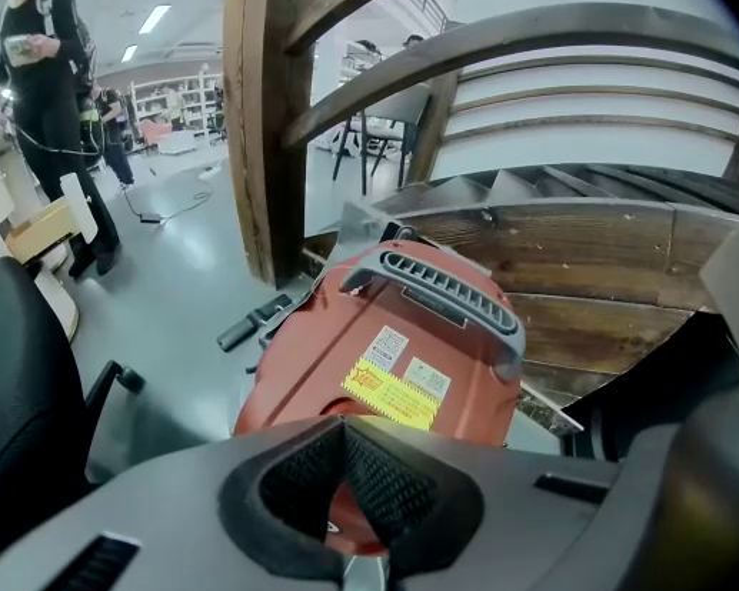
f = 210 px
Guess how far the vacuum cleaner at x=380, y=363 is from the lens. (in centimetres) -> approximately 13.9 cm
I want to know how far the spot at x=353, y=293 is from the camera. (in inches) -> approximately 6.9 in
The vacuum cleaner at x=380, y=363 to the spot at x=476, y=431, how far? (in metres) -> approximately 0.078 m
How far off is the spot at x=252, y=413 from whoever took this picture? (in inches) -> approximately 4.4 in
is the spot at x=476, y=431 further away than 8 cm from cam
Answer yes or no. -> yes
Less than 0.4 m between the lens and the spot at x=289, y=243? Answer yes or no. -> no
